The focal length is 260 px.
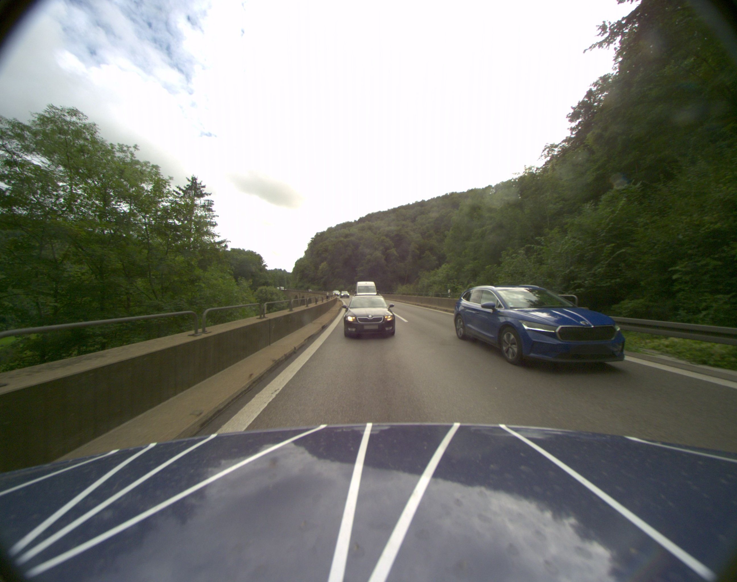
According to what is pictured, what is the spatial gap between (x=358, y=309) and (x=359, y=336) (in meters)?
2.39

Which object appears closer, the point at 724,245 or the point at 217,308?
the point at 724,245

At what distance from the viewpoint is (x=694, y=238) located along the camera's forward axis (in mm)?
7836

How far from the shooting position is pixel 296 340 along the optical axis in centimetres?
828

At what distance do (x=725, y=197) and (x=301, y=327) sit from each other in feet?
45.3

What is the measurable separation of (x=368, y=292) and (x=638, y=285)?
18132 mm

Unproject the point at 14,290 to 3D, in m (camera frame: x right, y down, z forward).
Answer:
(-14.34, -0.13, 10.43)

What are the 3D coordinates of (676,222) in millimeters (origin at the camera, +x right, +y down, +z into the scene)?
(10726, -2483, 9065)

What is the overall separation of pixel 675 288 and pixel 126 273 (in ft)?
74.1

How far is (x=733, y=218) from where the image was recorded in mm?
7200

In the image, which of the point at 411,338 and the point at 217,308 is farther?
the point at 217,308

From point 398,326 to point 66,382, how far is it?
34.0ft

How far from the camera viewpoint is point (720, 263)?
7555 mm

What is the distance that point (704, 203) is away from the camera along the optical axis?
29.9ft

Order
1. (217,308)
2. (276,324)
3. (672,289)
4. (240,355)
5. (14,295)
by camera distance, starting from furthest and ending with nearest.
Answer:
(217,308)
(14,295)
(672,289)
(276,324)
(240,355)

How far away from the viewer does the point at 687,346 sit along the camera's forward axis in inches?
203

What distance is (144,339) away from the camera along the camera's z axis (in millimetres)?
10341

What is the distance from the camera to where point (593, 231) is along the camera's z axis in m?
11.4

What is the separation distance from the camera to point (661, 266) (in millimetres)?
8779

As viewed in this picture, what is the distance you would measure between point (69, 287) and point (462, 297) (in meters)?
15.7

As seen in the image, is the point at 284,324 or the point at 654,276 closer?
the point at 284,324

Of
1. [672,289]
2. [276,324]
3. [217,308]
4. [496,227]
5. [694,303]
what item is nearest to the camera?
[276,324]

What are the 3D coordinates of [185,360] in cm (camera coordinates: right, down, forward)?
(-265, 96, 372)
